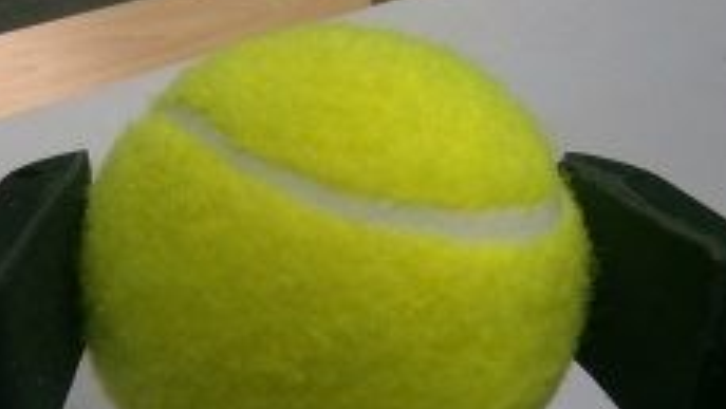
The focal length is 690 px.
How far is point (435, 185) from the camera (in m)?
0.079
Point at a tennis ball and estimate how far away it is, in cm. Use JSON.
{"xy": [337, 239], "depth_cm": 7.7}
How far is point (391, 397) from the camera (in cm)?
7.8
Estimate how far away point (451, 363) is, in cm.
7.9
